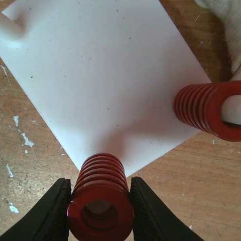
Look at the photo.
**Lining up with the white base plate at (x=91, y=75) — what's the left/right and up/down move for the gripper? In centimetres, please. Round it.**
left 1 centimeter and up 4 centimeters

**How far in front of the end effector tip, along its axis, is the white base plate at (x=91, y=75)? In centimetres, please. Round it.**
7 centimeters

